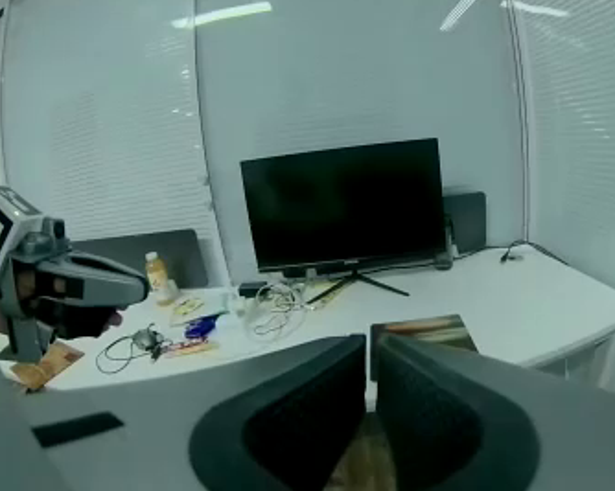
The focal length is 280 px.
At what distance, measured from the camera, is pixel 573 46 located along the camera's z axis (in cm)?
46.1

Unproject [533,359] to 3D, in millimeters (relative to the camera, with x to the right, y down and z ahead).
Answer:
(442, 255, 439)

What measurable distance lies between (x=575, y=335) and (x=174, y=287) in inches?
50.07

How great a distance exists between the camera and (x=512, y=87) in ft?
2.519

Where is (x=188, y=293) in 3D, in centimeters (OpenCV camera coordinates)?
(-46.5, 19.0, 110.3)

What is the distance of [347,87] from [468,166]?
540 millimetres

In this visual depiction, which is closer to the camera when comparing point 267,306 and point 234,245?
point 267,306

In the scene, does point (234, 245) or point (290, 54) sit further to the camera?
point (234, 245)

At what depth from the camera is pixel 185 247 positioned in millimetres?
1076

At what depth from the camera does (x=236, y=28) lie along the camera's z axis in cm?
85.0

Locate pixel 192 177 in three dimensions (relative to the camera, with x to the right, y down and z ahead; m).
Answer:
(-0.434, -0.242, 1.021)

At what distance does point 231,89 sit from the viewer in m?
0.920

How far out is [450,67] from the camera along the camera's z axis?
0.788 m

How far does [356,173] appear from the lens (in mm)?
786

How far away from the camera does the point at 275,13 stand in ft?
2.678

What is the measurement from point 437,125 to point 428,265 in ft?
1.721

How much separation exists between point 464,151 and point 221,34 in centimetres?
101.2

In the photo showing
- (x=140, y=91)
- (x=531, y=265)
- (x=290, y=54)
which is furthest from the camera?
(x=140, y=91)

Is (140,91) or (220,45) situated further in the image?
(140,91)

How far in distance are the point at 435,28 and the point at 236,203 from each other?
0.986 meters

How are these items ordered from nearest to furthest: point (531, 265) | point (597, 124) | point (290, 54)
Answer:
point (597, 124) < point (531, 265) < point (290, 54)

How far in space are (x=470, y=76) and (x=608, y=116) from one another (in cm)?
51.4

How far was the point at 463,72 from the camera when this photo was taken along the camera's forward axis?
786mm
